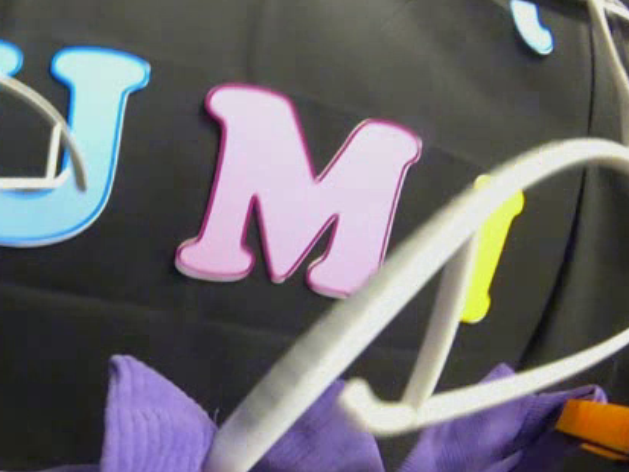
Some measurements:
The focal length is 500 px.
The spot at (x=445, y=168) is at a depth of 0.822 meters.
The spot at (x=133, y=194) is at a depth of 0.606 meters.
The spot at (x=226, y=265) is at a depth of 0.676 meters.
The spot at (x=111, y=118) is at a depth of 0.578 meters.
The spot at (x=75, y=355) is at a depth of 0.607 meters.
